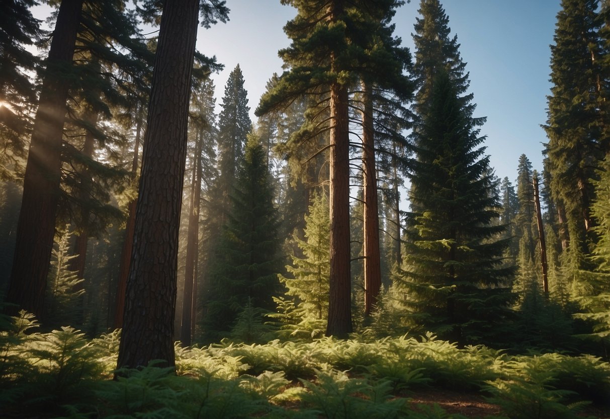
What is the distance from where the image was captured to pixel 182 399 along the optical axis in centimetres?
284

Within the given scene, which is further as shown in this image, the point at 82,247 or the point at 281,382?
the point at 82,247

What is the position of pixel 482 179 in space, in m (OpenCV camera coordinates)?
(5.77, -0.97, 10.16)

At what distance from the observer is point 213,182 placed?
89.7 feet

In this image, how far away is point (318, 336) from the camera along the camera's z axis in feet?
34.7

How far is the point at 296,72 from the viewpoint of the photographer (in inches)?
378

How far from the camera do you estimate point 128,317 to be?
4316 millimetres

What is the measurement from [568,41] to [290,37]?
62.9 ft

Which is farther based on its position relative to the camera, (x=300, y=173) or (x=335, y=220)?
(x=300, y=173)

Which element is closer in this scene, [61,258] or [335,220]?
[335,220]

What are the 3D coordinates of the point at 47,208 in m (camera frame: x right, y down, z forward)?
(-7.54, -0.02, 9.13)

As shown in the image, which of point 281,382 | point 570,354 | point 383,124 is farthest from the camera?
point 383,124

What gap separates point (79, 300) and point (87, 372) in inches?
882

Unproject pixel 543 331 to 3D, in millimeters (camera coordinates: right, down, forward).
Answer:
(7143, 3647, 9328)

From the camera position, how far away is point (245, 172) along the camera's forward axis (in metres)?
16.6

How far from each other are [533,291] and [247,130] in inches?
998

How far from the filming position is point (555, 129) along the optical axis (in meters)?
19.5

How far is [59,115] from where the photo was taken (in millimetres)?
9641

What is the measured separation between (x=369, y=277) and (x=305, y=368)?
21.3ft

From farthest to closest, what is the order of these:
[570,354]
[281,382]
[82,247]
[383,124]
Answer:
[82,247] → [383,124] → [570,354] → [281,382]

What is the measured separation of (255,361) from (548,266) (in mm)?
37191

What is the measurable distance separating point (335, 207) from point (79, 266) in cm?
1712

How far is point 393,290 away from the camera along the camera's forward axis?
12.4m
